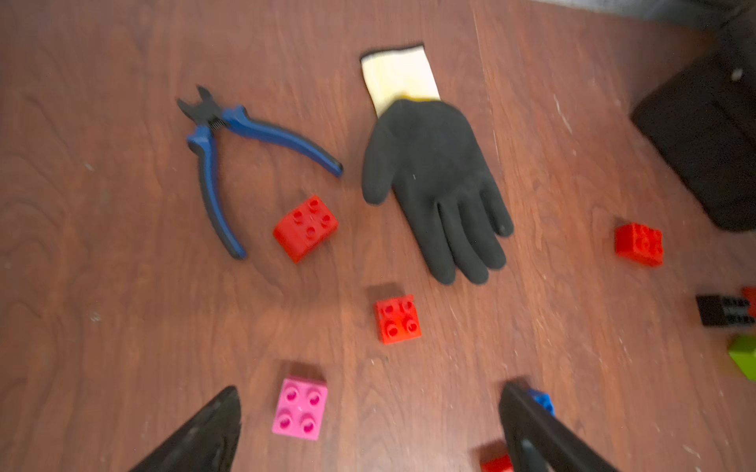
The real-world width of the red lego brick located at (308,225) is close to 3cm.
